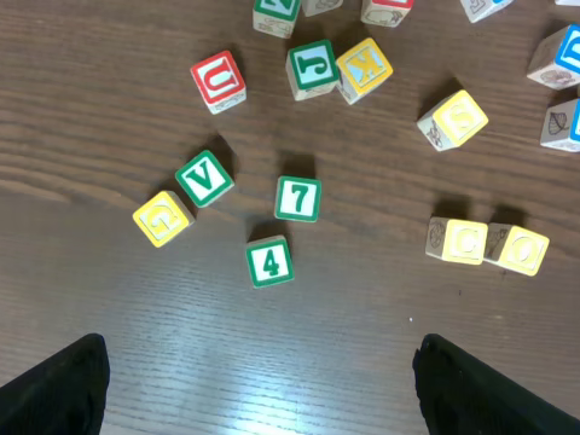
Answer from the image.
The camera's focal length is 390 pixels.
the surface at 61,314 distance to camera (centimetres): 29.7
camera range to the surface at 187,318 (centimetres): 30.6
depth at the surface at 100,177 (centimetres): 29.5
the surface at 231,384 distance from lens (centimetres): 31.1
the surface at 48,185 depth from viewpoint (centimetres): 29.2
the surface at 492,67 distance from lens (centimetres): 31.7
